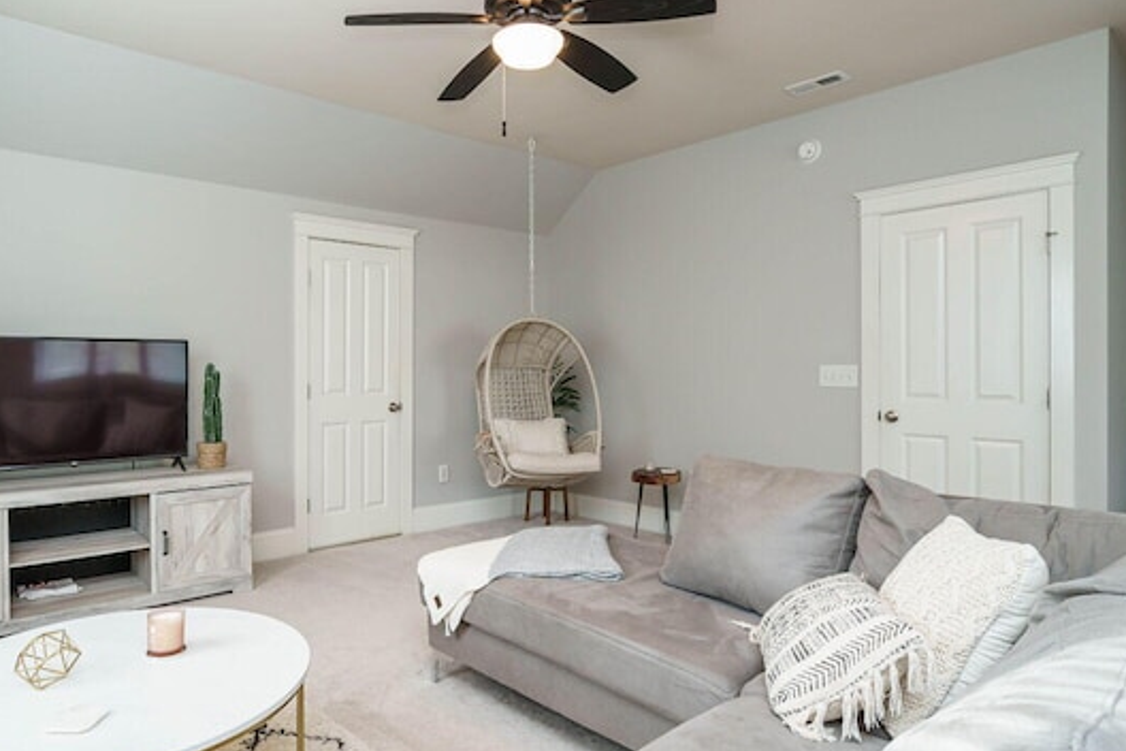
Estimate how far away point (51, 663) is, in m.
1.729
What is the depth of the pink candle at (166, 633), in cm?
183.8
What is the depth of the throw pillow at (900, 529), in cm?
188.4
